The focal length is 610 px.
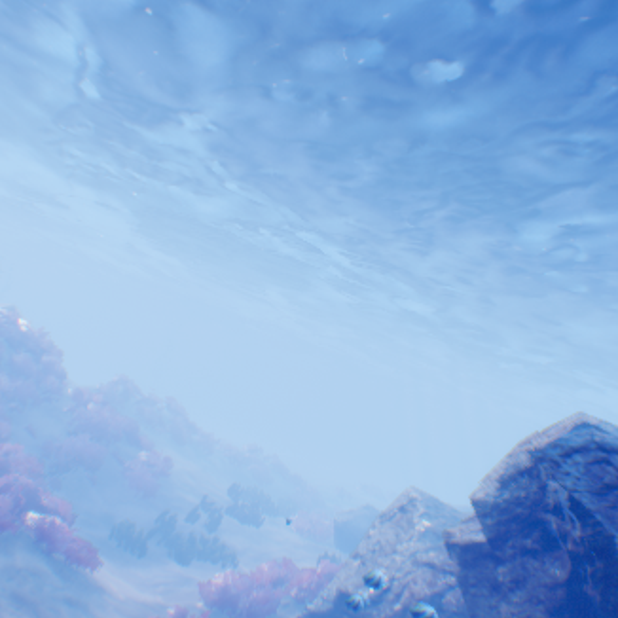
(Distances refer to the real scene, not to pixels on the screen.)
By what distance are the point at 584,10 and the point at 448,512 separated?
10112 mm

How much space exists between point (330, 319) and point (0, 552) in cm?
4500

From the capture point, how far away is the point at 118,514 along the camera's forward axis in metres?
19.7

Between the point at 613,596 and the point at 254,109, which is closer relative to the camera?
the point at 613,596

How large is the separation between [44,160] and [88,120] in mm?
9727

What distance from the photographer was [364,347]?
67324mm

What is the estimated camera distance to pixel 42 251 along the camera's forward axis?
7354 centimetres

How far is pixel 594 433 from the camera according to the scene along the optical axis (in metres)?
6.64

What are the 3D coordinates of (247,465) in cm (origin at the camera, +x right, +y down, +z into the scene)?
(-344, 855, 3465)

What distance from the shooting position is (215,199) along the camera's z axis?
29865 millimetres

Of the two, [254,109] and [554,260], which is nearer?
[254,109]

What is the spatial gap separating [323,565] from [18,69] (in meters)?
19.6

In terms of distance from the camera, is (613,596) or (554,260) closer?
(613,596)

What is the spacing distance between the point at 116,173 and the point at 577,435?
28.5m

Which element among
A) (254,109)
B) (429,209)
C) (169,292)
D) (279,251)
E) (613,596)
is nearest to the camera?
(613,596)

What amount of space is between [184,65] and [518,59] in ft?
31.5

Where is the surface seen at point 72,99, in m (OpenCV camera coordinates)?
(-9.05, -8.11, 22.65)

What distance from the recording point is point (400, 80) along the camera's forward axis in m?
14.8

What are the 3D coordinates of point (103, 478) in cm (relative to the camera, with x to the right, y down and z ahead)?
(-681, 551, 2056)

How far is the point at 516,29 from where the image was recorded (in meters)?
11.8

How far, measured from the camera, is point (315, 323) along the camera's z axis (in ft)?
199

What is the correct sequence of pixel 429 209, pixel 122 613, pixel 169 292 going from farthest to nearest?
pixel 169 292 > pixel 429 209 > pixel 122 613

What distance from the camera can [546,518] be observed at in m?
7.30
